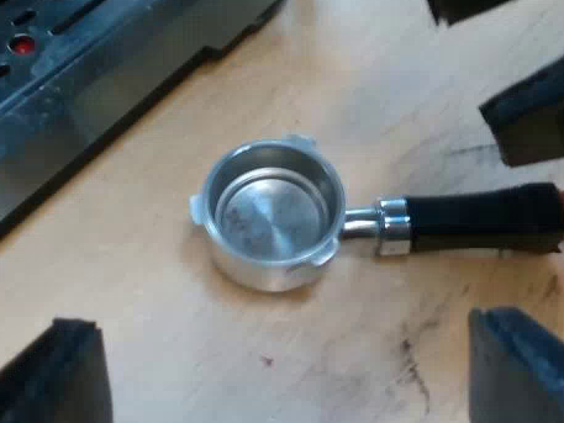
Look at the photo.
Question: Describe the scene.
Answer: A metal portafilter with a black handle lies on a light wooden surface, its basket empty. Part of a dark and silver machine shows at the top left. Dark gripper parts are visible around the edges of the view.

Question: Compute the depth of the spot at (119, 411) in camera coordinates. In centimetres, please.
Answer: The spot at (119, 411) appears at a camera distance of 29.0 cm.

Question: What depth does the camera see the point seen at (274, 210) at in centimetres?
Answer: From the viewpoint of this photo, the point seen at (274, 210) is 32.5 cm away.

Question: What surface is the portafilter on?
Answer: A light wooden surface

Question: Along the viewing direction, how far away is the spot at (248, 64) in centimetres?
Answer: In camera coordinates, the spot at (248, 64) has a depth of 40.2 cm.

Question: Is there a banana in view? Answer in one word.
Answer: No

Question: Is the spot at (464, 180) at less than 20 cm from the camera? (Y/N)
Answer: N.

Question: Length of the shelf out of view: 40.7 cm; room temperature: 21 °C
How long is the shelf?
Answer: 40.7 cm

